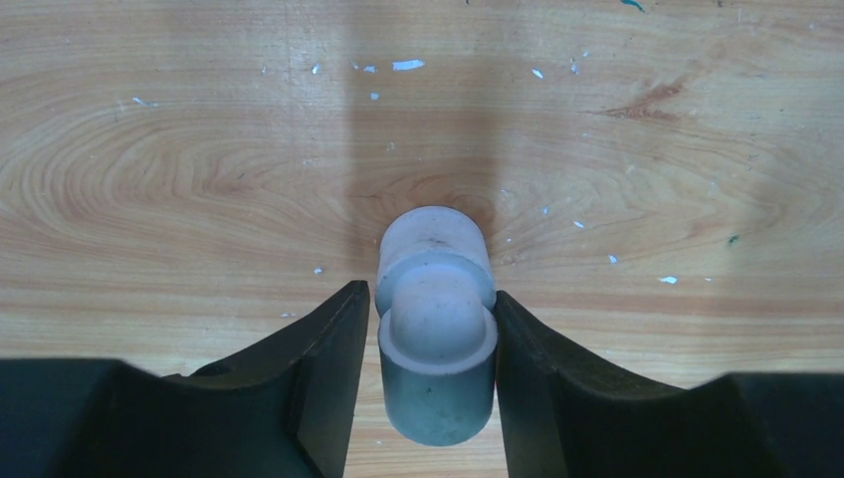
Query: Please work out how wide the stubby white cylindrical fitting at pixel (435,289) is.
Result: 3.1 centimeters
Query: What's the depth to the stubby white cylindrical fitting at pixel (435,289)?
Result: 11.5 centimeters
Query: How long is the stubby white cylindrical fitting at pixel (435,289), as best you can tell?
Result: 7.2 centimeters
